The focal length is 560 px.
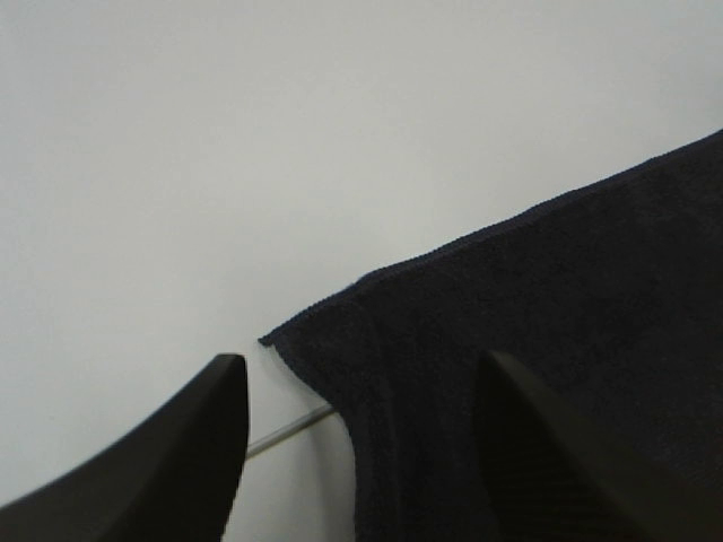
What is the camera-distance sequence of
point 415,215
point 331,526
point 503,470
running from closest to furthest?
point 503,470, point 331,526, point 415,215

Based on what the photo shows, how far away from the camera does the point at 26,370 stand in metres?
0.22

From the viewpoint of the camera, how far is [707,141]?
0.26 metres

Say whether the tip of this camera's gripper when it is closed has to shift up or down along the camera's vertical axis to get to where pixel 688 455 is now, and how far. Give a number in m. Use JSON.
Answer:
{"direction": "down", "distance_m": 0.033}

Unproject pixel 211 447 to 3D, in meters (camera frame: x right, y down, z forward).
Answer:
(-0.025, 0.034, 0.094)

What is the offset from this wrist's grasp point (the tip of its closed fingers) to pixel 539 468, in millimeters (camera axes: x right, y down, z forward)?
(28, 2, -35)

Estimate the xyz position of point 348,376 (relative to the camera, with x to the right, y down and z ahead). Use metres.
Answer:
(-0.004, 0.046, 0.195)

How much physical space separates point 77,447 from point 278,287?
0.09 meters

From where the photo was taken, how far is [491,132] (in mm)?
281

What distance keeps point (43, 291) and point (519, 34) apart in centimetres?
28.7

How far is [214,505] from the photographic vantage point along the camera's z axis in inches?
3.80

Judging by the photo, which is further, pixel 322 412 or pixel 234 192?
pixel 234 192

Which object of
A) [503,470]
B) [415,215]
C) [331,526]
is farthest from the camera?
[415,215]

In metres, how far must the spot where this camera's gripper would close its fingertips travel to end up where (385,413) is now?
0.07

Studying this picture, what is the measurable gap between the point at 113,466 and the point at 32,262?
0.22m

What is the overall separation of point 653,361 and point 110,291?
0.713 ft

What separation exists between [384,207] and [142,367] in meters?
0.12

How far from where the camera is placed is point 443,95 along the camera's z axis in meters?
0.31

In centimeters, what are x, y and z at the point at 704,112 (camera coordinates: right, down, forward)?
(16.5, -6.4, 26.9)

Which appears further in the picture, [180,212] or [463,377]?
[180,212]

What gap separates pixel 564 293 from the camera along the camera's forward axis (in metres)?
0.21

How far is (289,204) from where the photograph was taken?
0.875 ft

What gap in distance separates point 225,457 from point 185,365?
0.401ft

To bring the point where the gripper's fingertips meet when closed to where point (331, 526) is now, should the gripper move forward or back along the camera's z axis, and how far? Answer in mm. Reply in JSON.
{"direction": "forward", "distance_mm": 53}

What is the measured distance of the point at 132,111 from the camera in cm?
33.1

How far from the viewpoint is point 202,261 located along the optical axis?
25.0cm

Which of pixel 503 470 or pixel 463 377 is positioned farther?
pixel 463 377
